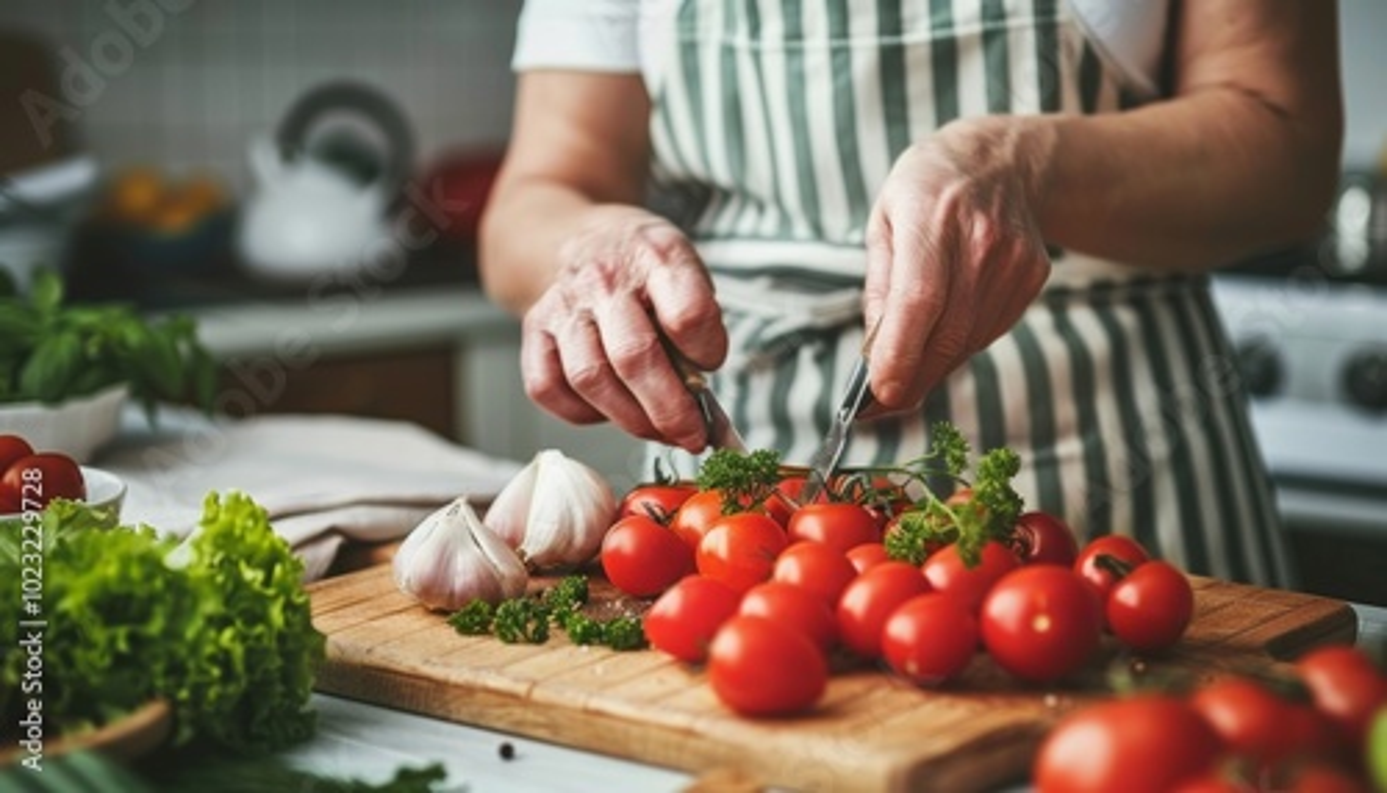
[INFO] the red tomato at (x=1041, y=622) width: 5 cm
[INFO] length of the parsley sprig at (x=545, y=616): 9 cm
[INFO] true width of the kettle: 22 cm
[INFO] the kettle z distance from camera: 311 cm
